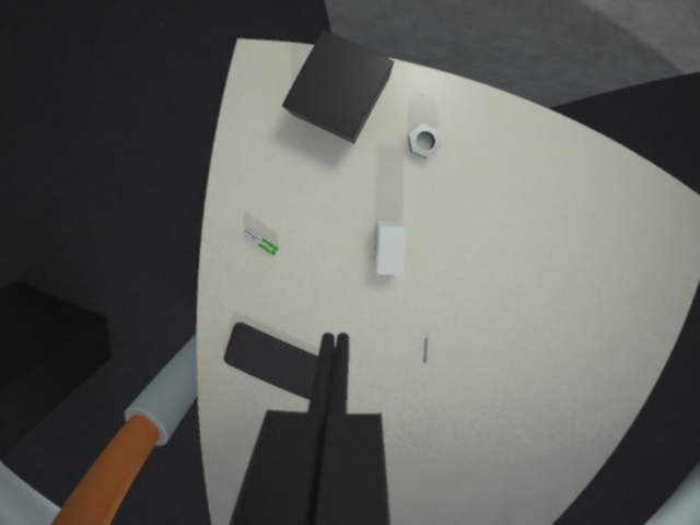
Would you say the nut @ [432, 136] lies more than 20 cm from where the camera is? yes
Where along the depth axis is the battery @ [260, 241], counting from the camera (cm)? 36.9 cm
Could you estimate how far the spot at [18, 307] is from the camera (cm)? 121.5 cm
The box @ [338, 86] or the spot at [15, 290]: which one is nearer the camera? the box @ [338, 86]
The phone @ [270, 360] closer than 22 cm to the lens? no
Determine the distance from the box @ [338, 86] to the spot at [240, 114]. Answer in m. 0.132 m
